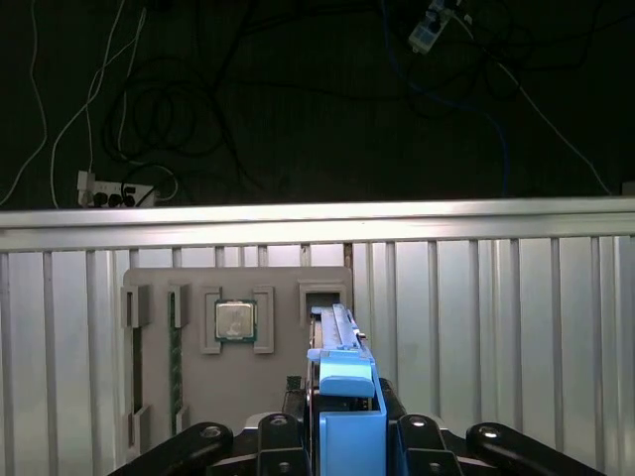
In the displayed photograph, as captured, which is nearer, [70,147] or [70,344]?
[70,344]

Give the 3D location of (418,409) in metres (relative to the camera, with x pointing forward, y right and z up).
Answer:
(0.370, 0.096, -0.158)

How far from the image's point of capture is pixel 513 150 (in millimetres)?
1227

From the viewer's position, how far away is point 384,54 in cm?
120.9

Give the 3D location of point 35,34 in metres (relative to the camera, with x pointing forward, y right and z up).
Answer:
(1.201, -0.873, 0.646)

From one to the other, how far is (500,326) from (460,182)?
36.69 inches

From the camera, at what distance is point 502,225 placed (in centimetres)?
37.3

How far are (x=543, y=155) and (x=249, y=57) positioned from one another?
96.9 centimetres

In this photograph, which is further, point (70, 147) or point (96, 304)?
point (70, 147)

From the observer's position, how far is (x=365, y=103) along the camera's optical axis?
1210 mm

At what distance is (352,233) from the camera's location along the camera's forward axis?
370 millimetres

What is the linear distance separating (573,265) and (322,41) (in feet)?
3.521

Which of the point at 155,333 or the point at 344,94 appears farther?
the point at 344,94

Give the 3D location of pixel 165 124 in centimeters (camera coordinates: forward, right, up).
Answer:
(119.8, -46.7, 36.4)

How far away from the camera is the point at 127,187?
1.185m

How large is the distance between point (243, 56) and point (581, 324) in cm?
115.7

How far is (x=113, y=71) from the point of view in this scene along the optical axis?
1.200m

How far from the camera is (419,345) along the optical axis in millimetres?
371

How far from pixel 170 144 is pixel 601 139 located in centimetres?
135.9

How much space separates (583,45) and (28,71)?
1.739 meters

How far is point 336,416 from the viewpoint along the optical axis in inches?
4.70
